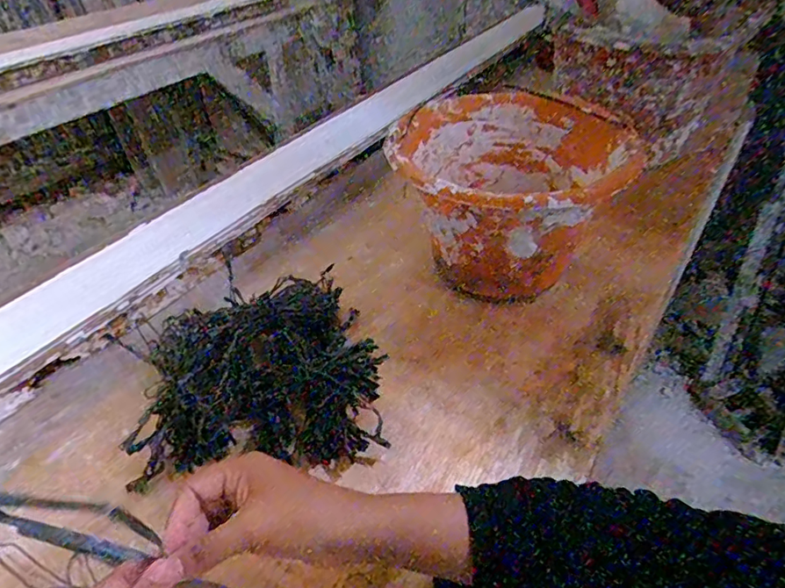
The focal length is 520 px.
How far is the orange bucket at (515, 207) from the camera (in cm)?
58.2
